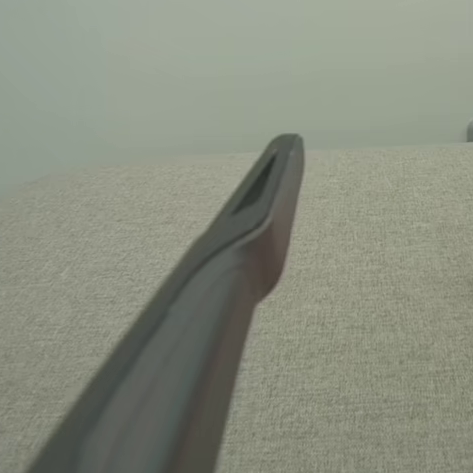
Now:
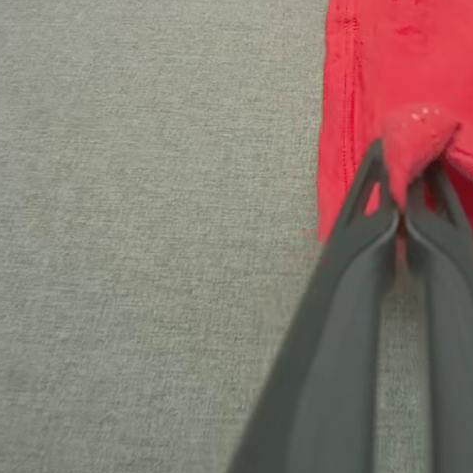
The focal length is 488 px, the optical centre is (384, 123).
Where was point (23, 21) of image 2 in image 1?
[9, 283]
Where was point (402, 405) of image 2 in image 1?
out of view
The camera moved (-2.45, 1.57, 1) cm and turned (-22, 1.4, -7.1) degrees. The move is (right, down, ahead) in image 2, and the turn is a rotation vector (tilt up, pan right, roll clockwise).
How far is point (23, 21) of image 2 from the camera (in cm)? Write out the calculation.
Match in image 1: (9, 283)
Lens distortion: too large to triangulate
Depth ≈ 28.6 cm
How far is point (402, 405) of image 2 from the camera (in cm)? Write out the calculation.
Match in image 1: out of view, so can't triangulate
Depth ≈ 16.4 cm
